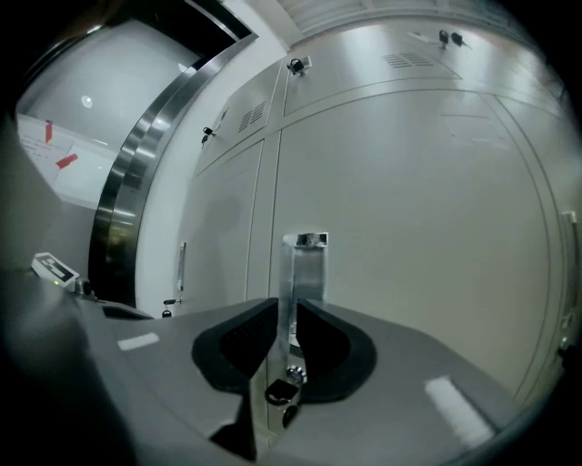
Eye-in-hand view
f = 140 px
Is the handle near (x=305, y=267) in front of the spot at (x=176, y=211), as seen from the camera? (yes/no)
Yes.
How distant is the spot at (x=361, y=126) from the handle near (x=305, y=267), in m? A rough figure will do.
0.14
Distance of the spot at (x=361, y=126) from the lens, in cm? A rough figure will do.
10
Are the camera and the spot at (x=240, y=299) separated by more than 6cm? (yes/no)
Yes.
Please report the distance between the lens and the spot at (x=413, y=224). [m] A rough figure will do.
0.07
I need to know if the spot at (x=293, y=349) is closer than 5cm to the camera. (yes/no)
No.
